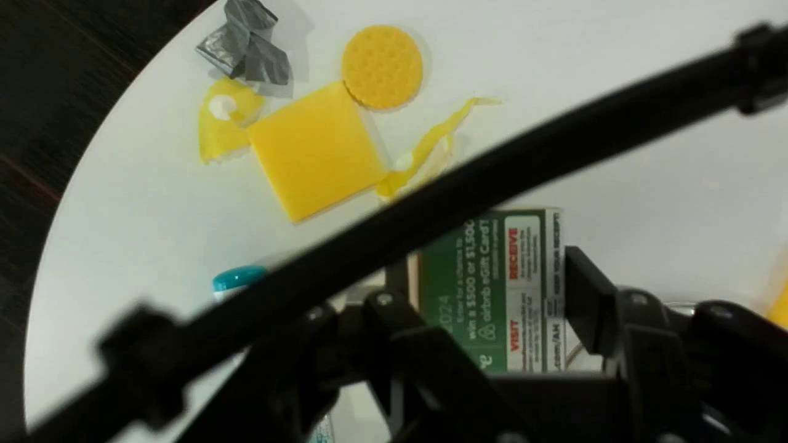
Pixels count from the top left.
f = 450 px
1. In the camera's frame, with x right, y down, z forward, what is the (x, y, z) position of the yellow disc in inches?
-0.4, -3.8, 10.4
